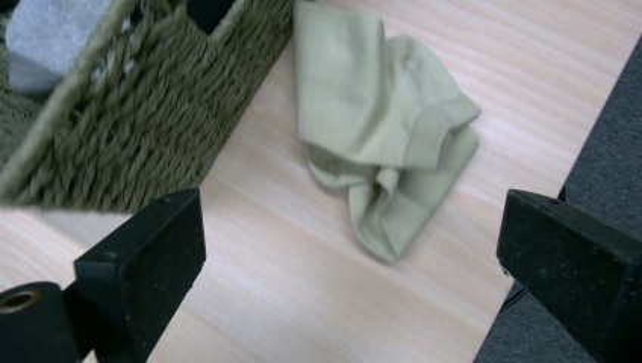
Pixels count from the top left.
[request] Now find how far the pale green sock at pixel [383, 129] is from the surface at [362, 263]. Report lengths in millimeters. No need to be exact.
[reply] 87 mm
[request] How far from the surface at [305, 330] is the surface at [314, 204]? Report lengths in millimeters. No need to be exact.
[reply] 78 mm
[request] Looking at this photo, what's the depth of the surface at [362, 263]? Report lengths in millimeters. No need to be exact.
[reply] 205 mm
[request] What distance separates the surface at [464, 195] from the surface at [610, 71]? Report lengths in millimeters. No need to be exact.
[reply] 121 mm
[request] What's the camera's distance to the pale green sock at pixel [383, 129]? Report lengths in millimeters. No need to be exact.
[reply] 212 mm
